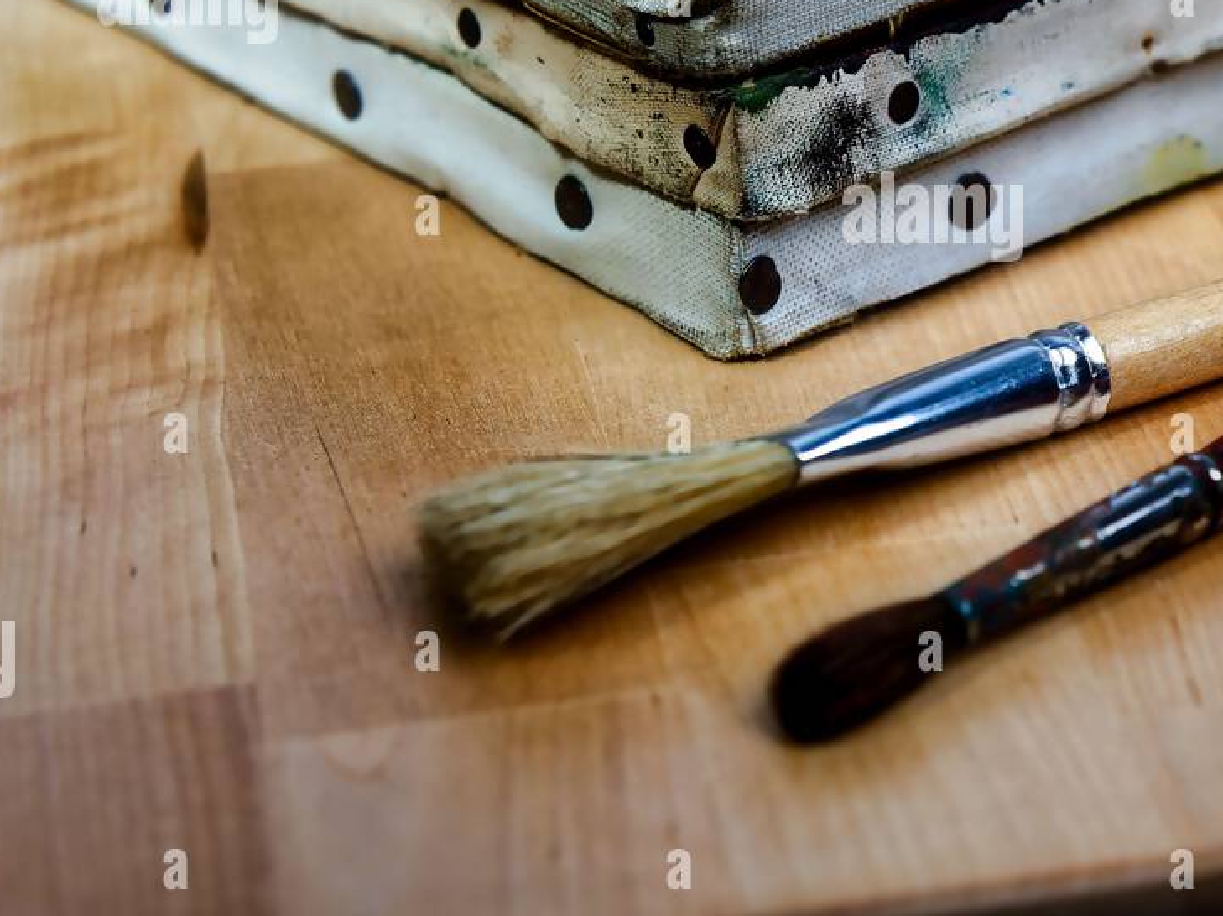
The depth of the brush bristles at (584, 519) is 21 inches.
From the lens, the spot at (294, 369) is about 23 inches away.
Measured in 3D, the distance from the brush bristles at (584, 519) to the spot at (1139, 398) is 4 inches.
Relative to the camera, the spot at (1086, 190) sits at a depth of 25 inches.
